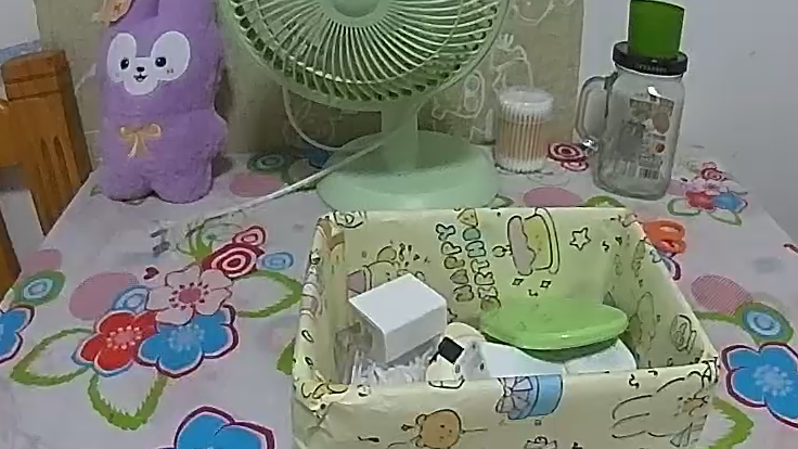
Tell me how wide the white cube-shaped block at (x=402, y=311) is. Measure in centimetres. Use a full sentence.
Width-wise, the white cube-shaped block at (x=402, y=311) comes in at 4.8 centimetres.
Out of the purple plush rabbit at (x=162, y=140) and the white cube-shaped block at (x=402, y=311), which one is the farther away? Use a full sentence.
Seen from the camera, of the purple plush rabbit at (x=162, y=140) and the white cube-shaped block at (x=402, y=311) the further one is the purple plush rabbit.
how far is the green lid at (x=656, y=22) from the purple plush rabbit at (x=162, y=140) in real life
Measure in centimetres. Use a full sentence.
The direct distance between the purple plush rabbit at (x=162, y=140) and the green lid at (x=656, y=22) works out to 46.9 centimetres.
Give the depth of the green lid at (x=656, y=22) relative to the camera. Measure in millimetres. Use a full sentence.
The green lid at (x=656, y=22) is at a depth of 535 millimetres.
